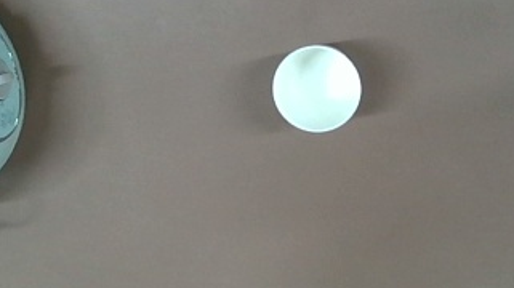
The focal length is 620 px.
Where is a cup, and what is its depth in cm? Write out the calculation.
Location: (317, 84)
Endpoints: (273, 88), (361, 88)
Apparent size = 361 - 273 = 88 px
True size ≈ 7.9 cm
Distance = focal length * true size / apparent size = 620 * 7.9 / 88 = 55.7 cm
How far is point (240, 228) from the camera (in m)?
0.667
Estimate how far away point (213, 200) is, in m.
0.664
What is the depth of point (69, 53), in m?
0.647
